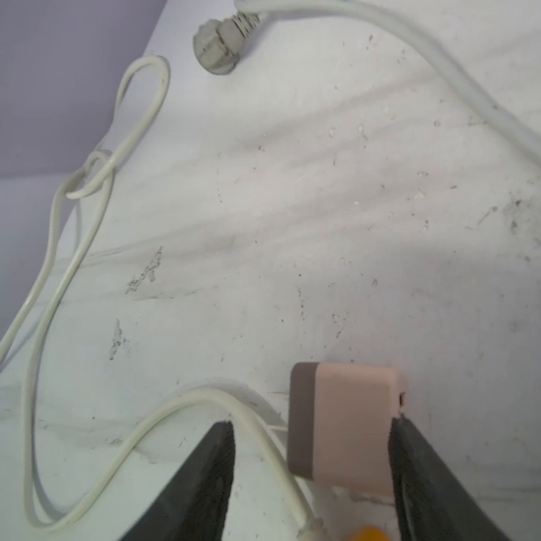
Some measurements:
Q: Distance between end-effector fingertips and the pink plug at <344, 426>? No need to be exact. Don't use digits.
A: Three centimetres
